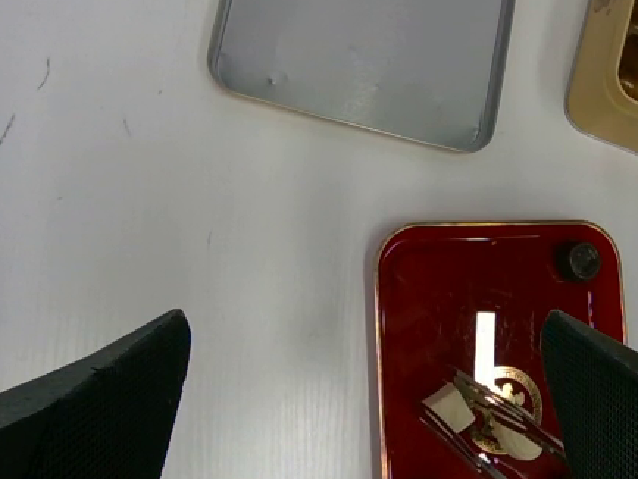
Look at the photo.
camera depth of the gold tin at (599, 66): 36 cm
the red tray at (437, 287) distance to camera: 36 cm
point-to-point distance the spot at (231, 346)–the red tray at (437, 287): 13 cm
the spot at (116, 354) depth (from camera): 12 cm
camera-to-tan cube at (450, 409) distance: 35 cm
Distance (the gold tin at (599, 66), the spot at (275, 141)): 21 cm
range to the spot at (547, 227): 37 cm
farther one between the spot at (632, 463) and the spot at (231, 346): The spot at (231, 346)
